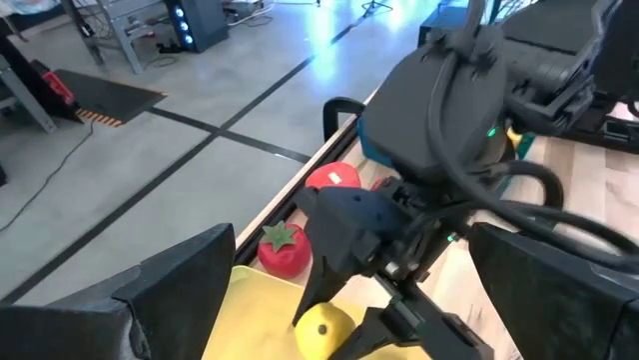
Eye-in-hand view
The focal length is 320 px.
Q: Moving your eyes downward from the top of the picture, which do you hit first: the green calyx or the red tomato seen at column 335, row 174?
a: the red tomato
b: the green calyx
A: a
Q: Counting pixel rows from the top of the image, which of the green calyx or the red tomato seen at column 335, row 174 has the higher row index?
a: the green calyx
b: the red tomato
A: a
